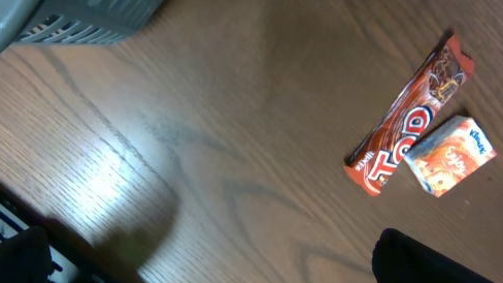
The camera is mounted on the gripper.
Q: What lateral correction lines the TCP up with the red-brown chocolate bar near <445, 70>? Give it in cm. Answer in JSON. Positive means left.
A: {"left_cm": -23.8}
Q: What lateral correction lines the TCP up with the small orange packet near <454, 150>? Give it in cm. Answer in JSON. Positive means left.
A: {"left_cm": -24.4}
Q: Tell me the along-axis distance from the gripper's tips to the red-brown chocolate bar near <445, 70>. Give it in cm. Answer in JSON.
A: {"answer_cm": 25.8}
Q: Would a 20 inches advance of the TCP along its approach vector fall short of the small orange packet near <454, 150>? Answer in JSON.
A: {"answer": false}
